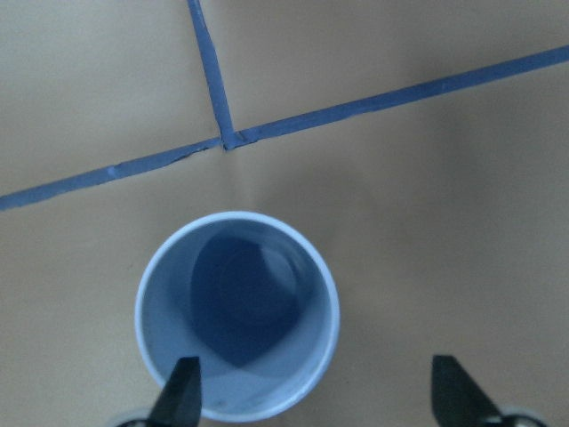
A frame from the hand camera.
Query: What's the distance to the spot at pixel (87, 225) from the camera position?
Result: 264 mm
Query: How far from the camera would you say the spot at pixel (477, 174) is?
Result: 258 mm
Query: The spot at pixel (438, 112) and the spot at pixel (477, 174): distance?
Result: 46 mm
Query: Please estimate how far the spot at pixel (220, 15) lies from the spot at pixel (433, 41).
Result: 138 mm
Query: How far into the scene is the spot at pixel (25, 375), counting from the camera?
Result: 261 mm
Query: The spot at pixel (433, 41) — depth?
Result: 262 mm
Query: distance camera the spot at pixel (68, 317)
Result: 262 mm
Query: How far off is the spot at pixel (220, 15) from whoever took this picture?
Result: 267 mm
